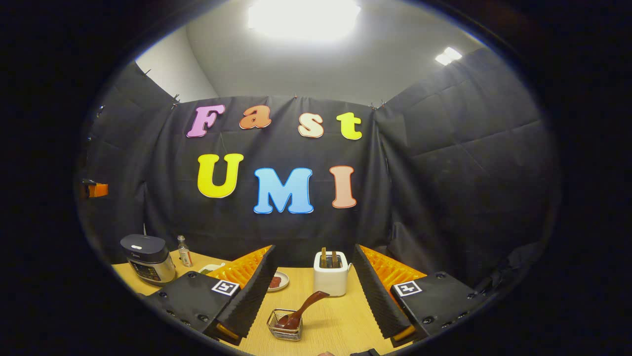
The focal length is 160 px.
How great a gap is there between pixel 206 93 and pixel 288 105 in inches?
103.41

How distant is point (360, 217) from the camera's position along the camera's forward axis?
102.3 cm

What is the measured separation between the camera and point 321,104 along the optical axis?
1219 millimetres

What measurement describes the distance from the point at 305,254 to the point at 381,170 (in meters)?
0.821

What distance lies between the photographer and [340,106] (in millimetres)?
1257

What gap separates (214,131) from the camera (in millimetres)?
942

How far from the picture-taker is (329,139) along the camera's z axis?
3.687ft

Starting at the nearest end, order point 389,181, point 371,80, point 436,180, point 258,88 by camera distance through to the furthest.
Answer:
point 436,180
point 389,181
point 371,80
point 258,88

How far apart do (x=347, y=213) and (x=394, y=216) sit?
32.8 cm

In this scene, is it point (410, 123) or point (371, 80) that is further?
point (371, 80)

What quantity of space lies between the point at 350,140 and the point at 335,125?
0.598 ft

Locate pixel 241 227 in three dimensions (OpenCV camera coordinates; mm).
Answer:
(-465, 323, 850)

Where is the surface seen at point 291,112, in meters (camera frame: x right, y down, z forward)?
(-0.203, -0.603, 1.126)

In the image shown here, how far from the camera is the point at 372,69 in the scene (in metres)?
1.864

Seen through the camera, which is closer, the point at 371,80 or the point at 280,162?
the point at 280,162

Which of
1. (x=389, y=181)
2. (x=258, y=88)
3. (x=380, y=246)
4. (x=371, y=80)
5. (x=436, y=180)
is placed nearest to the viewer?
(x=436, y=180)

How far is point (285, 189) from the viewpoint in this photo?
96.3 centimetres

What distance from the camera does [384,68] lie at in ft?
5.830

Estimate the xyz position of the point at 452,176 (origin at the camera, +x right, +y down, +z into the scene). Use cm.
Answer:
(67.5, -2.6, 57.9)

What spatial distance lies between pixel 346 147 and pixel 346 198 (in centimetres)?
42.4

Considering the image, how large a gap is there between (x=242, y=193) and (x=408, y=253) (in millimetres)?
1096

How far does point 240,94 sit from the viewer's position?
2.664 metres

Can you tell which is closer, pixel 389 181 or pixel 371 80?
pixel 389 181
